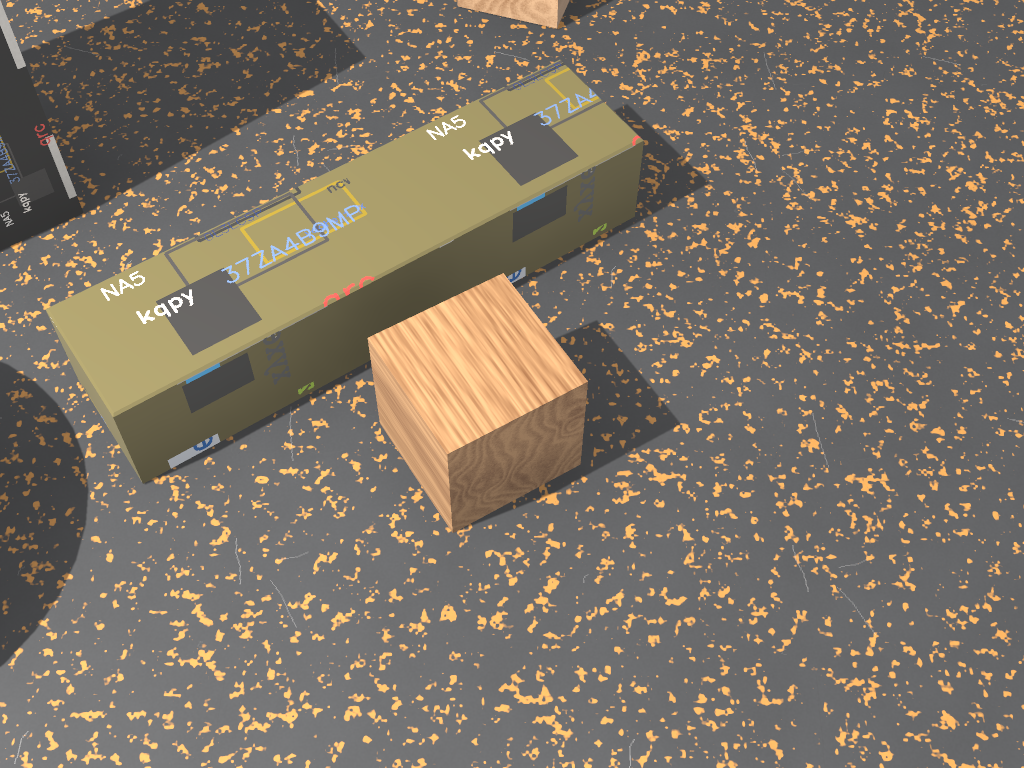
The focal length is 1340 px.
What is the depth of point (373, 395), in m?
0.425
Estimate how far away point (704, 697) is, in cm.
37.0
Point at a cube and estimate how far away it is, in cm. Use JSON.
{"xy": [479, 400], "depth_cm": 37.0}
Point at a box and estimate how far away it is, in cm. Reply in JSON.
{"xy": [345, 265], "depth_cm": 40.5}
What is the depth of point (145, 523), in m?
0.399
